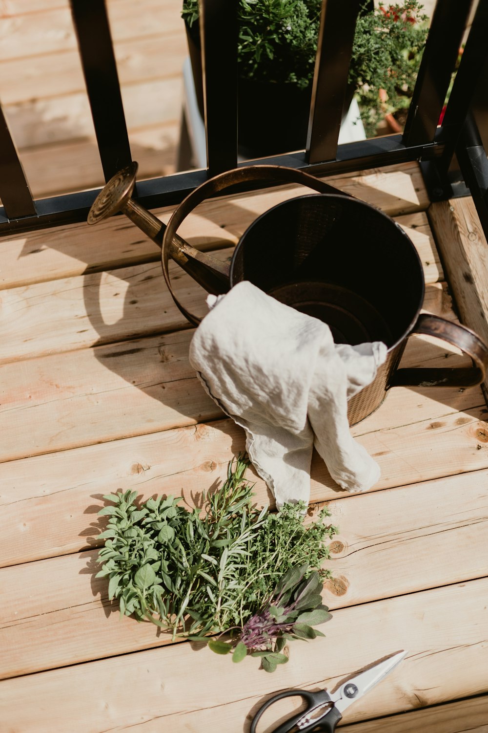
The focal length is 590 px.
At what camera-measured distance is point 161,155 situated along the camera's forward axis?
188cm

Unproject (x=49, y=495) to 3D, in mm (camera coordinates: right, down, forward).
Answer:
(-319, 212, 977)

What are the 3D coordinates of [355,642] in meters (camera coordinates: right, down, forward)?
(0.17, 0.41, 0.89)

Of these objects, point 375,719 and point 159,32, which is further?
point 159,32

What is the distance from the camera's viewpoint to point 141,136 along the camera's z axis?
6.17 feet

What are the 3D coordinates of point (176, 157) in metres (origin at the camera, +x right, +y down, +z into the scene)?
(-0.21, -0.66, 1.88)

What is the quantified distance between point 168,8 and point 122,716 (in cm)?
194

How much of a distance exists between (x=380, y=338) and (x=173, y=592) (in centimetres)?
54

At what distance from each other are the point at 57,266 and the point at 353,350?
0.63 metres

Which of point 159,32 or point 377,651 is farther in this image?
point 159,32

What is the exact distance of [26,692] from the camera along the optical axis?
34.4 inches

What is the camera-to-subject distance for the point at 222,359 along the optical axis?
0.80 m

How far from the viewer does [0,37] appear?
6.05ft

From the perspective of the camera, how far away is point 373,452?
3.29 ft

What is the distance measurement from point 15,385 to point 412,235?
793 mm

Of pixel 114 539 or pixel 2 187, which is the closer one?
pixel 114 539

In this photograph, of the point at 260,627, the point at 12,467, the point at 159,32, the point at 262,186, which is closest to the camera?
the point at 260,627

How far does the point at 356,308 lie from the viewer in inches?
42.2

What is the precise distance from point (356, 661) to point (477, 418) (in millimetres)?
446

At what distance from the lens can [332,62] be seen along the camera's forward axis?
0.99 m

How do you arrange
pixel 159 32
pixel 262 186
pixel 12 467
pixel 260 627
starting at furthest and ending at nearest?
1. pixel 159 32
2. pixel 262 186
3. pixel 12 467
4. pixel 260 627

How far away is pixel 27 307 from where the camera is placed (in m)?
1.11

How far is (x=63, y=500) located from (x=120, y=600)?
21 cm
